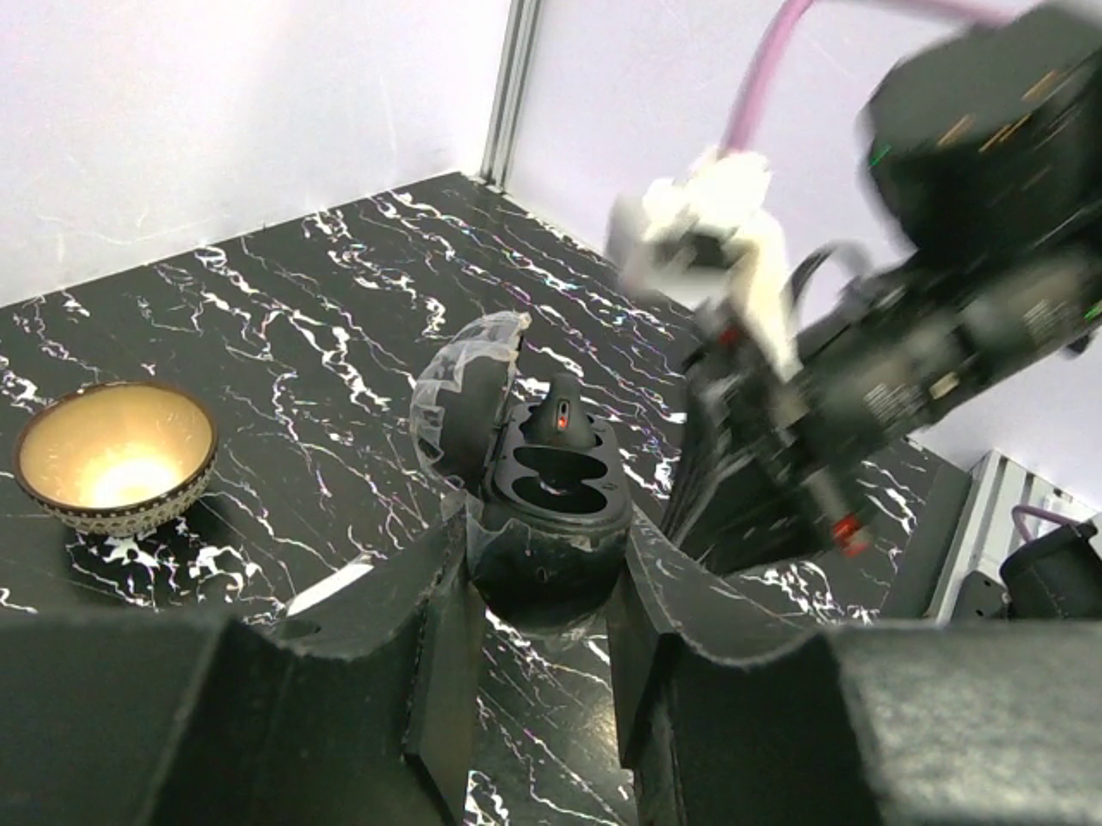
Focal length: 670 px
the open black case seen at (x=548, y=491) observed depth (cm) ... 10.3
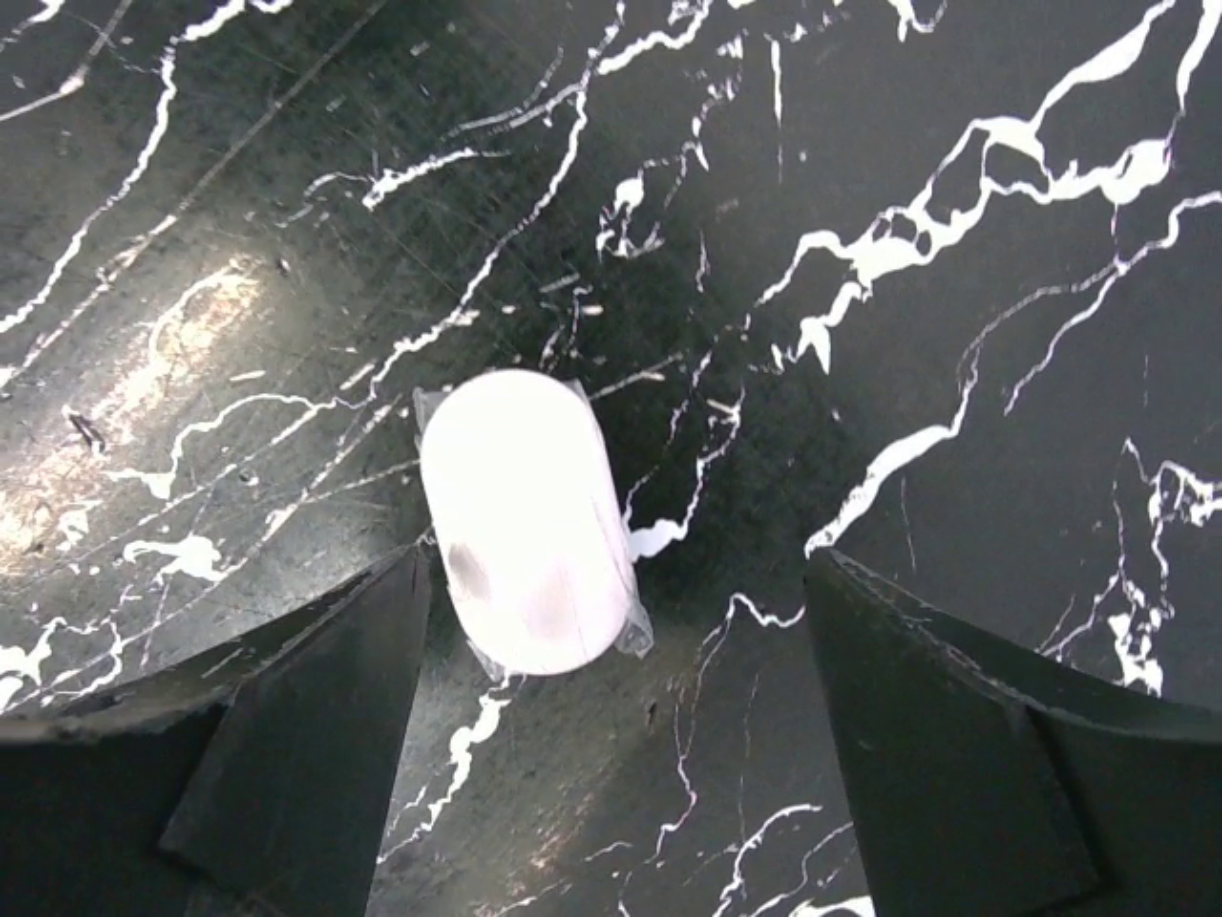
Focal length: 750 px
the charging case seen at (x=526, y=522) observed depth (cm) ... 15.6
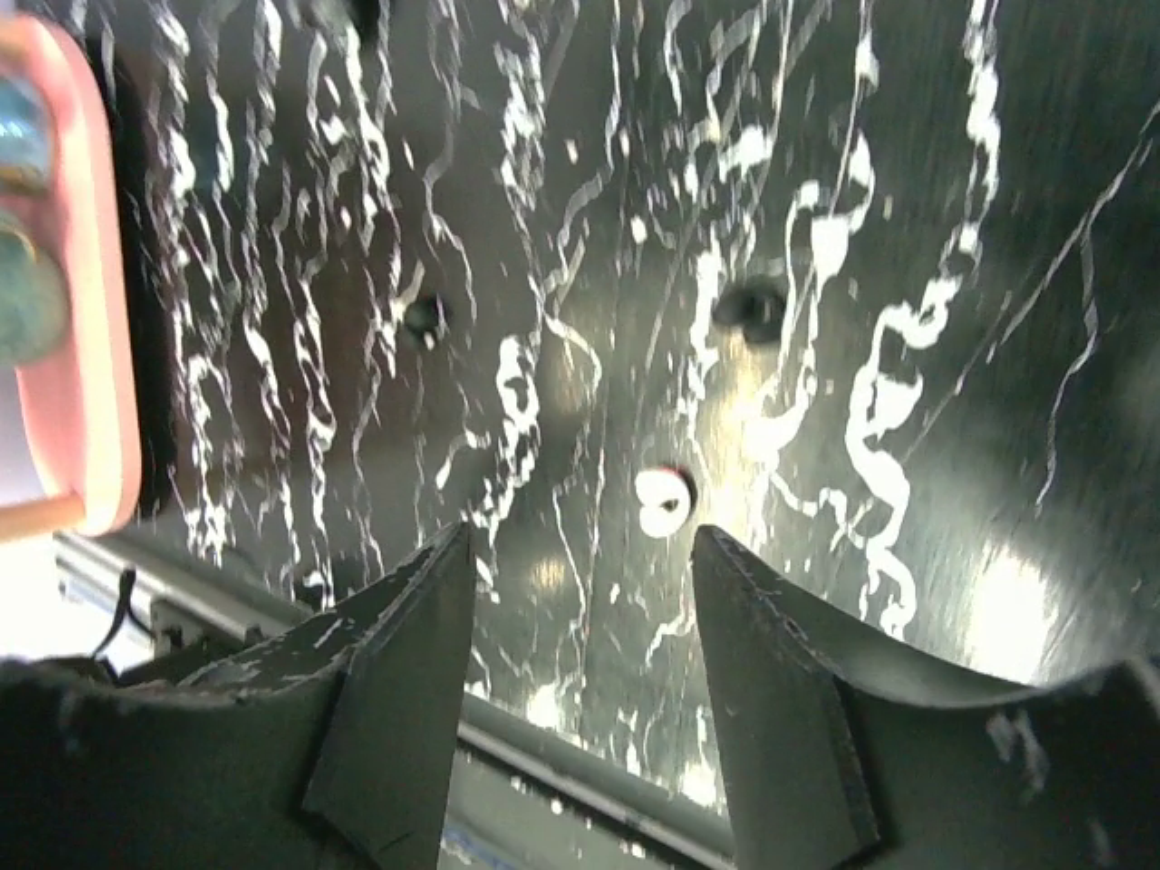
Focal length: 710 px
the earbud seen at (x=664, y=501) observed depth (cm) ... 30.9
